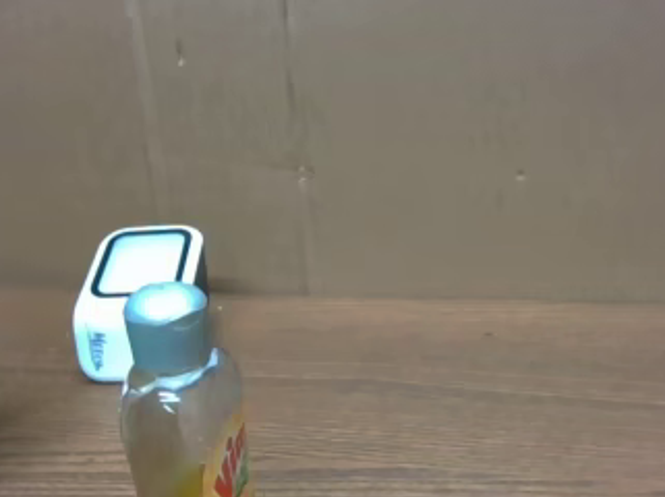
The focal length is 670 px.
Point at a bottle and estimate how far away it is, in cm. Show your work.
Pixel: (181, 404)
Edge pixels: (132, 479), (247, 462)
Size in the image = √((247 − 132)² + (479 − 462)²) = 116 px
Real size ≈ 4.5 cm
Distance from the camera = focal length × real size / size in the image = 670 × 4.5 / 116 = 26.0 cm
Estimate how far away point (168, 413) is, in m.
0.248
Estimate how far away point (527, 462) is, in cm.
40.2
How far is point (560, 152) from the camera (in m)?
0.550
